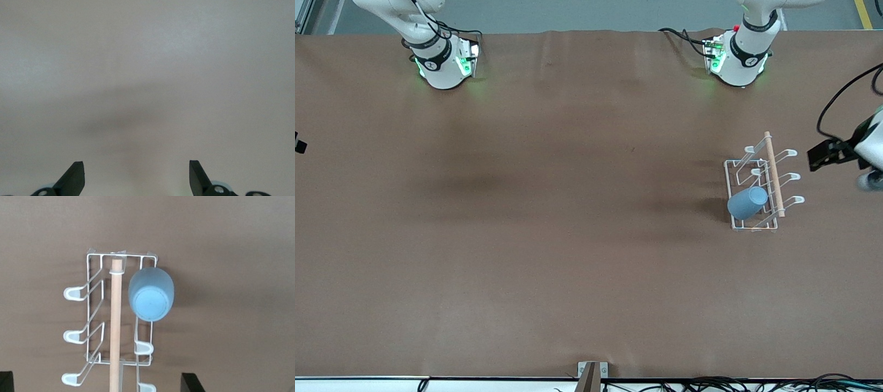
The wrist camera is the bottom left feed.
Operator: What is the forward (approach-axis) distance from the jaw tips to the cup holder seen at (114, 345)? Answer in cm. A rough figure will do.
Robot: 23
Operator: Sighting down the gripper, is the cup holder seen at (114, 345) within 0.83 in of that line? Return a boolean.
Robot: False
